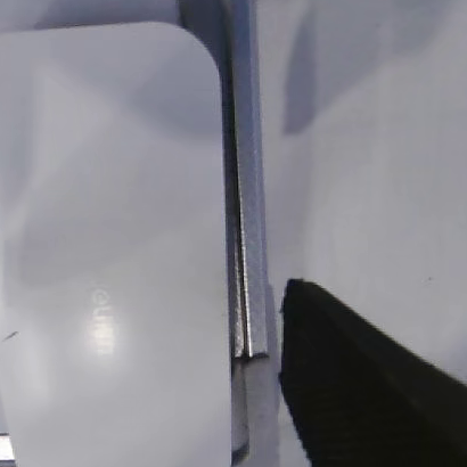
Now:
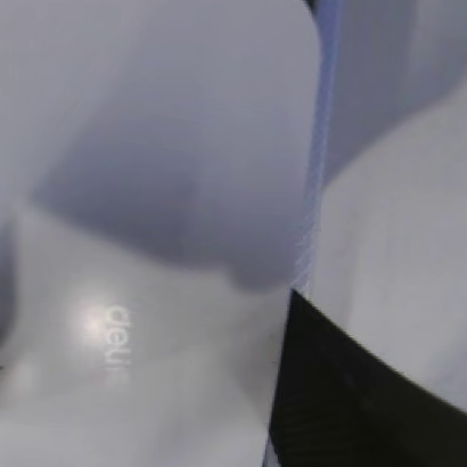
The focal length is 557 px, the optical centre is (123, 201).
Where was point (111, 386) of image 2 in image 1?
[105, 345]
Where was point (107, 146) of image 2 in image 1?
[94, 153]
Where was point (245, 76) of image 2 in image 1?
[186, 101]
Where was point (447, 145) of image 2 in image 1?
[367, 162]
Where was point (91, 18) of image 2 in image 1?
[80, 67]
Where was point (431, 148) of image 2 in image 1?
[355, 165]
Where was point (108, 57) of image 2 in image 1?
[92, 92]
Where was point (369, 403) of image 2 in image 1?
on the gripper
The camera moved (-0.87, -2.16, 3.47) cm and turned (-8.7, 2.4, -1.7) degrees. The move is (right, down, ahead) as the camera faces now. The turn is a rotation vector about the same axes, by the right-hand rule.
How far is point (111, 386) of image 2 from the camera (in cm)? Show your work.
Match in image 1: (105, 345)
Lens distortion: small
With the camera's turn undone = (105, 345) rotated by (8.7, -2.4, 1.7) degrees = (79, 257)
Disparity in y = 257 − 386 = -129 px
Pixels from centre = 257 − 201 = 56 px
Depth = (focal length × move down − pixels from centre × move ahead) / disparity = (557 × (-2.16) − 56 × 3.47) / (-129) = (-1203.12 − 194.32) / (-129) = -1397.44 / (-129) = 10.8 cm
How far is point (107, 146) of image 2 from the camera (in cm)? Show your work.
Match in image 1: (94, 153)
Lens distortion: small
With the camera's turn undone = (94, 153) rotated by (8.7, -2.4, 1.7) degrees = (72, 64)
Disparity in y = 64 − 146 = -82 px
Pixels from centre = 64 − 201 = -137 px
Depth = (focal length × move down − pixels from centre × move ahead) / disparity = (557 × (-2.16) − (-137) × 3.47) / (-82) = (-1203.12 − (-475.39)) / (-82) = -727.73 / (-82) = 8.9 cm
